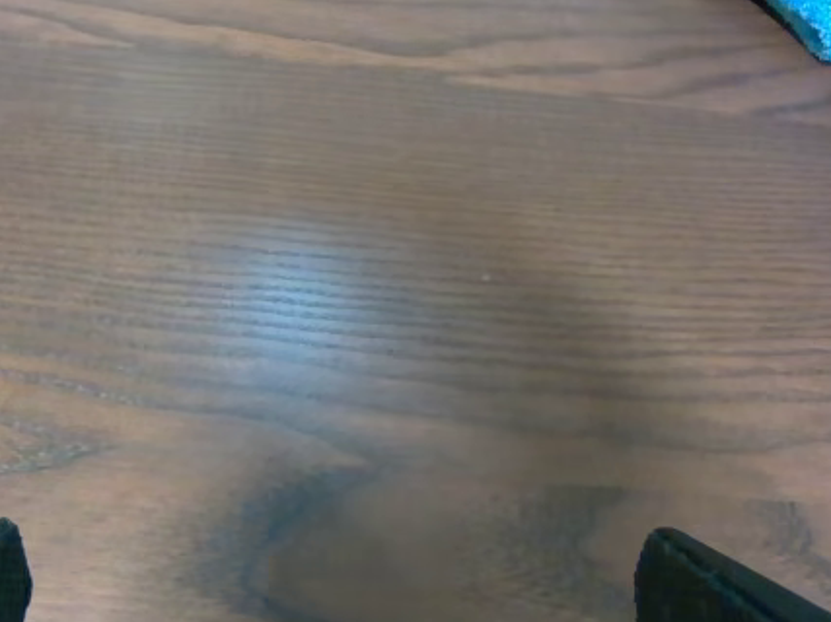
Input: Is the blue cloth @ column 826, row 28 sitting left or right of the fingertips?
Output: To reach the blue cloth @ column 826, row 28, the hand has to go right.
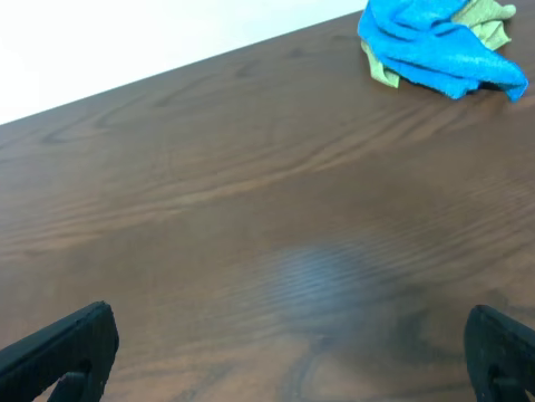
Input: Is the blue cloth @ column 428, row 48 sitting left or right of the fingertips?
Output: To reach the blue cloth @ column 428, row 48, the hand has to go right.
